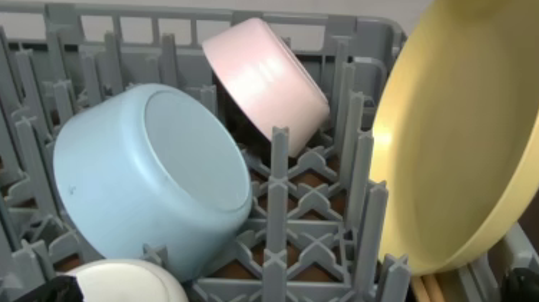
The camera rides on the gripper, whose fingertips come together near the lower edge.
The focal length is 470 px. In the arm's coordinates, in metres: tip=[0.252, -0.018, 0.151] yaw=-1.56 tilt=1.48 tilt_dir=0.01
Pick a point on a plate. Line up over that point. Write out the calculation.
Plate: at (476, 120)
Where the gripper would land: below the image
Gap right in the image ≈ 0.119 m
Gap up in the image ≈ 0.182 m
Image right, in the arm's axes = (cos(yaw), sin(yaw)) = (cos(-1.56), sin(-1.56)) = (0.011, -1.000)
Image up, in the arm's axes = (-sin(yaw), cos(yaw)) = (1.000, 0.011)
Move = gap right × image right + gap up × image up = 0.119 × (0.011, -1.000) + 0.182 × (1.000, 0.011) = (0.183, -0.117) m
Target = tip + move = (0.252, -0.018) + (0.183, -0.117) = (0.435, -0.135) m
Distance to move = √(0.183² + (-0.117)²) = 0.217 m
Lined up to begin with (within 0.02 m)? 0.217 ≥ 0.02, so no
